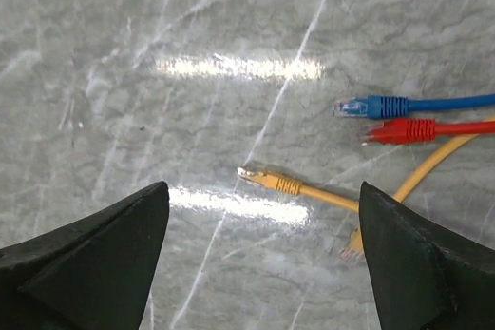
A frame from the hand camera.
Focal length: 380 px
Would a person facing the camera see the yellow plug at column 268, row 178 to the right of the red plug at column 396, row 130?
yes
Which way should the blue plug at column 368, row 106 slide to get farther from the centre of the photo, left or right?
right
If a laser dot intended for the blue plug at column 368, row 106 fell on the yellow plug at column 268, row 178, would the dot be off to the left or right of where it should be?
left
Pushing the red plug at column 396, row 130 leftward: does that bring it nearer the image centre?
yes
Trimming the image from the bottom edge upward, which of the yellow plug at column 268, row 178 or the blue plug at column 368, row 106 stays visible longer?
the blue plug
